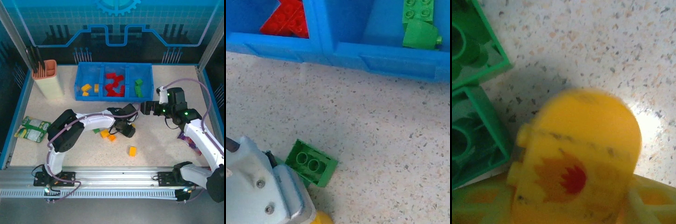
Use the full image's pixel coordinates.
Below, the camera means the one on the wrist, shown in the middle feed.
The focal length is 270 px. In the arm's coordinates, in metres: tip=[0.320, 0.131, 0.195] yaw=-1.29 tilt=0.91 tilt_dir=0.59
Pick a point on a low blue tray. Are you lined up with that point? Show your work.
Low blue tray: at (409, 67)
Going straight down, the gripper lands at: (402, 215)
Offset right in the picture ≈ 0.026 m
Offset up in the picture ≈ 0.127 m
Picture right, in the arm's axes = (cos(yaw), sin(yaw)) = (cos(-1.29), sin(-1.29)) = (0.277, -0.961)
Picture up, in the arm's axes = (-sin(yaw), cos(yaw)) = (0.961, 0.277)
Move = offset right · picture right + offset up · picture up = 0.026 · (0.277, -0.961) + 0.127 · (0.961, 0.277) = (0.129, 0.010) m
New position = tip + move = (0.320, 0.131) + (0.129, 0.010) = (0.449, 0.141) m
Distance to move = √(0.129² + 0.010²) = 0.129 m
Lined up (within 0.02 m)? 0.129 ≥ 0.02, so no
